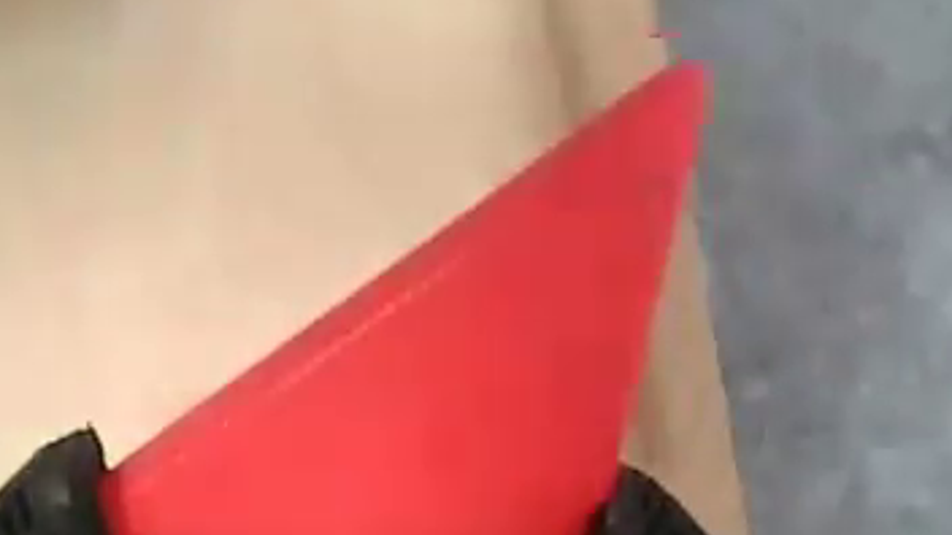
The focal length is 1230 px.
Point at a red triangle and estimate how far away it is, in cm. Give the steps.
Pixel: (363, 520)
Endpoints: (197, 407), (597, 505)
Apparent size = √((597 - 197)² + (505 - 407)²) = 412 px
Physical size ≈ 3.9 cm
Depth = focal length · physical size / apparent size = 1230 · 3.9 / 412 = 11.6 cm
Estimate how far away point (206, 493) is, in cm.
10.9
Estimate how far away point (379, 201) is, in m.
0.152
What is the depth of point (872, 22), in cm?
16.0
